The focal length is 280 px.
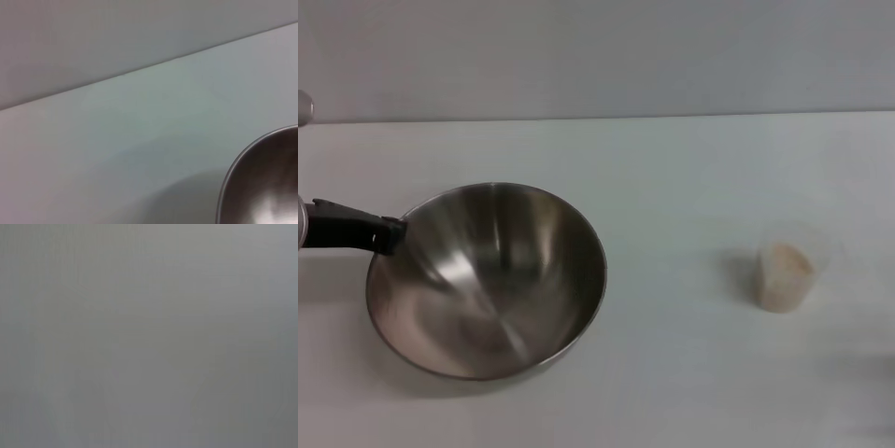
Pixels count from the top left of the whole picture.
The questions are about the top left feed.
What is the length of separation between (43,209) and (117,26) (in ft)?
0.839

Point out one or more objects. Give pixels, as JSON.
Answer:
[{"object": "bowl", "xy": [265, 187]}]

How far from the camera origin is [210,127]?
0.400 metres

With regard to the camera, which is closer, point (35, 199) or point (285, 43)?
point (35, 199)

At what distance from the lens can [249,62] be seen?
491 millimetres

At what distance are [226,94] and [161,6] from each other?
16.3 centimetres

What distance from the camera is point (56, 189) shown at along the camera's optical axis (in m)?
0.345

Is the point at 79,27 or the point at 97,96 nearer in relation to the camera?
the point at 79,27

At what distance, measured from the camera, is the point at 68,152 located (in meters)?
0.378

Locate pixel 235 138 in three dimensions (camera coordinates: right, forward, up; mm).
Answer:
(122, 387, -35)

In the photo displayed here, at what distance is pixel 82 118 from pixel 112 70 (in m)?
0.097

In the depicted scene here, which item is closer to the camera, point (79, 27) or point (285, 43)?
point (79, 27)

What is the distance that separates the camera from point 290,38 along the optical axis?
53.5 cm

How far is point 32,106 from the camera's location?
42.9 cm

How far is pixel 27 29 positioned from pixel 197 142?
25.9 cm

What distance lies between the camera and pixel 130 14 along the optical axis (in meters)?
0.394

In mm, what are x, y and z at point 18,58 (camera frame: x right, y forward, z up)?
(-165, 373, 71)

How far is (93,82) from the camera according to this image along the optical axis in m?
0.467
